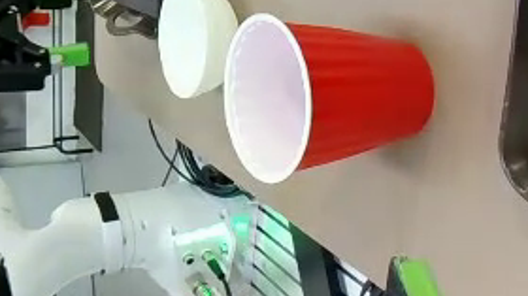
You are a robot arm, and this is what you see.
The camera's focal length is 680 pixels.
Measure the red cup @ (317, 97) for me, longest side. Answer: about 12.7 centimetres
